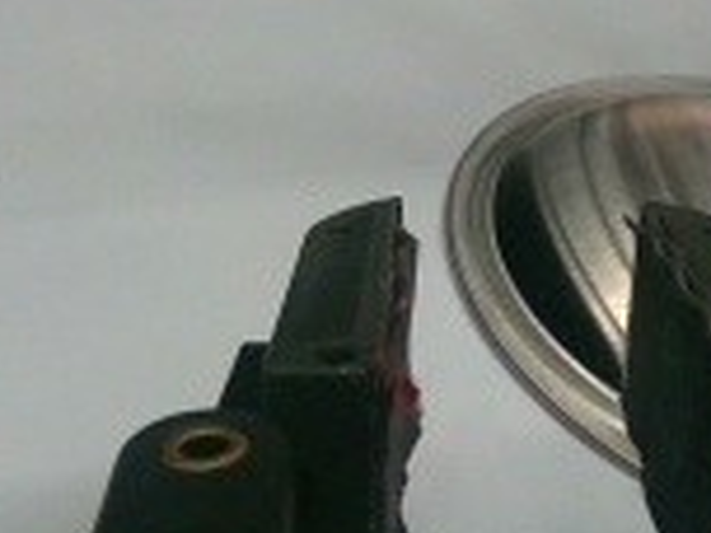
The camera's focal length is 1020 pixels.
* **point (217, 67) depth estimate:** 24.6 centimetres
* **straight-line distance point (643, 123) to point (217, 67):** 10.2 centimetres
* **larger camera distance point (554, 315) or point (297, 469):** Point (554, 315)
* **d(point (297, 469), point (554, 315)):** 11.6 centimetres
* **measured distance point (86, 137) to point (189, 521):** 16.6 centimetres
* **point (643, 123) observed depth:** 23.7 centimetres
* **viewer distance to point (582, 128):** 23.4 centimetres
